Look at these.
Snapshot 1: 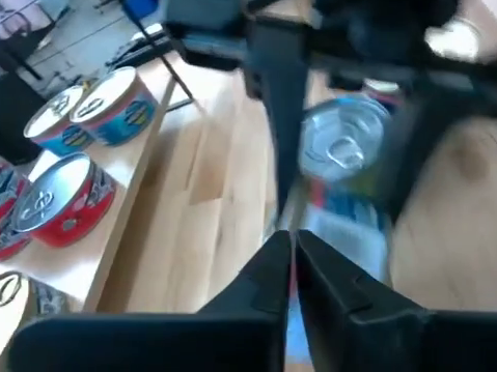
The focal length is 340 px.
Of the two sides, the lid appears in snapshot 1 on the left.
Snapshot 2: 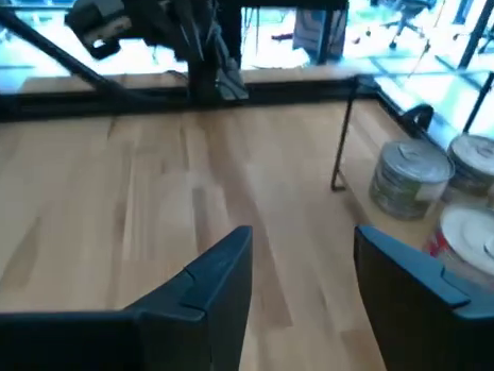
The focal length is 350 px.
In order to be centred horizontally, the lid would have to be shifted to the left.
